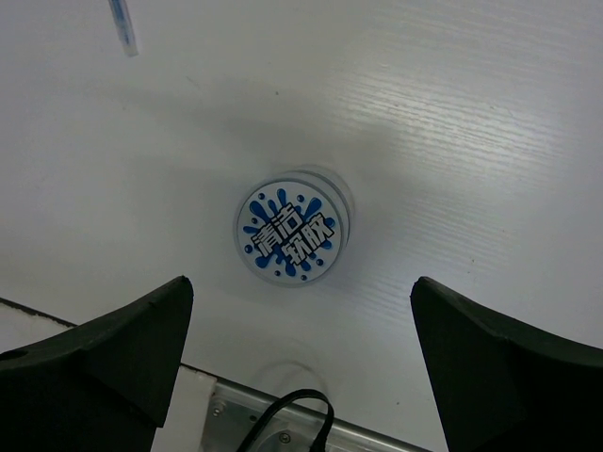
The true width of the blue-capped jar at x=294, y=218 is 2.4 in.
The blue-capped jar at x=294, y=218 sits 7.8 in from the camera.
